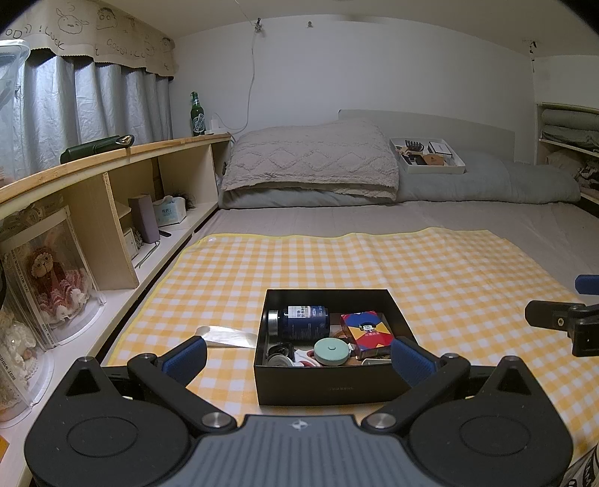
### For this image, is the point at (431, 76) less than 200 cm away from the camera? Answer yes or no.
Yes

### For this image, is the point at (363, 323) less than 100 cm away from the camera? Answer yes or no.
Yes

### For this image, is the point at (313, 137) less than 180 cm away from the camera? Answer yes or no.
Yes

